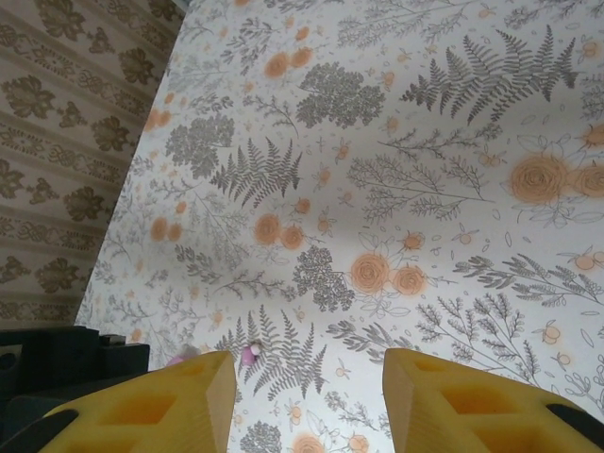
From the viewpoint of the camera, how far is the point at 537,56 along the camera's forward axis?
13.33 inches

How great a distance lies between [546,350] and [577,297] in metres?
0.047

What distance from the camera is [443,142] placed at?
1.206ft

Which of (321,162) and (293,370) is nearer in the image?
(293,370)

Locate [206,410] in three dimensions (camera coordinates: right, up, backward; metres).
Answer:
(-0.019, -0.035, -0.070)

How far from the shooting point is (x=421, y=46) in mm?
406

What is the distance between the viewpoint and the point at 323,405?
0.372 meters

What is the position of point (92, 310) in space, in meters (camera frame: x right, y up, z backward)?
(-0.364, -0.146, -0.627)

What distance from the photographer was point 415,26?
1.362ft

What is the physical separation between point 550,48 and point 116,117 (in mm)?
693

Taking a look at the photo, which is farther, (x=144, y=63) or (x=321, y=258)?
(x=144, y=63)

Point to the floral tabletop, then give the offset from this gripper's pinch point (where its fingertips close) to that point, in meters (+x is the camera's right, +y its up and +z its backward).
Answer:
[425, 142], offset (0.123, 0.122, -0.285)

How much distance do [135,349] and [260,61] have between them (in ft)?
1.567

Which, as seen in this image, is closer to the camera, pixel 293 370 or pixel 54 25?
pixel 293 370

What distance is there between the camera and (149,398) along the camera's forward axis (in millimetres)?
71

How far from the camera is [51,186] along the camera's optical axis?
641 mm

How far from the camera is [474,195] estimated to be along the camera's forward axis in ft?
1.119

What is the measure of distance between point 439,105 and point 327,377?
0.995 feet
